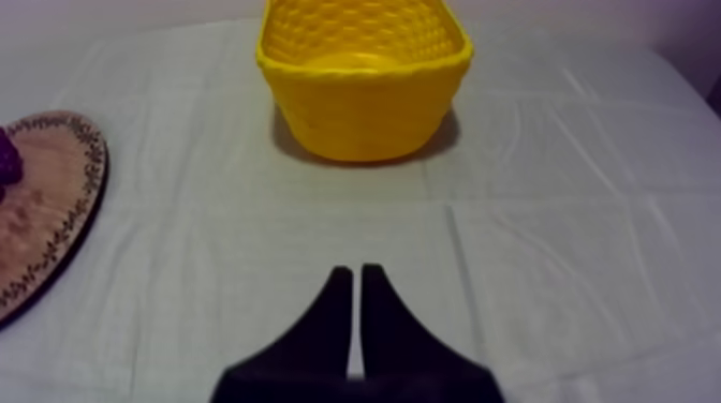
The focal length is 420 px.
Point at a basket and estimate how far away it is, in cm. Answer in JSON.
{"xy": [365, 106], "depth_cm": 30.6}
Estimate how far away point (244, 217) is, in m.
0.321
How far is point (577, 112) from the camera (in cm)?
45.3
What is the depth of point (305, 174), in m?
0.356
